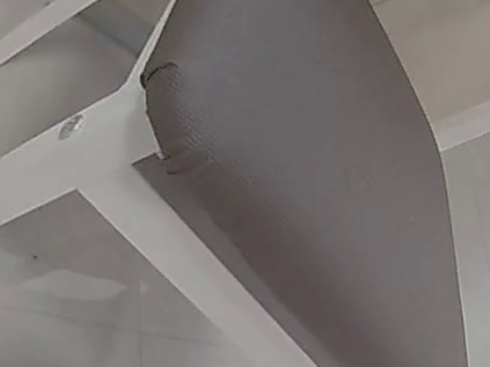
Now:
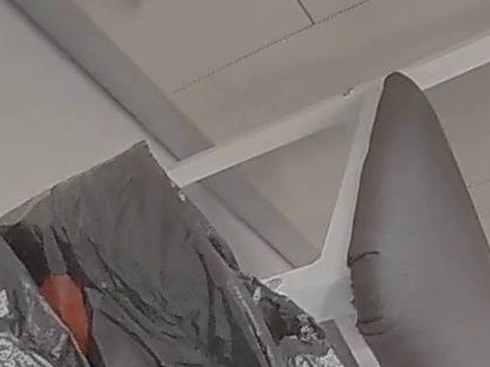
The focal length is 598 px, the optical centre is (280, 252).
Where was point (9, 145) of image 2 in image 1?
out of view
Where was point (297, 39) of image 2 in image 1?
out of view
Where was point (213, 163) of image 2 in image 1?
out of view
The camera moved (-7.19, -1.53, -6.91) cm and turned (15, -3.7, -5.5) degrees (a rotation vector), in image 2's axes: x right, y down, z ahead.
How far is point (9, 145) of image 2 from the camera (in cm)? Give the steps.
Match in image 1: out of view, so can't triangulate
Estimated depth ~ 65.5 cm
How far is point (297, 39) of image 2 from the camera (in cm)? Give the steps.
Match in image 1: out of view, so can't triangulate
Estimated depth ~ 68.9 cm
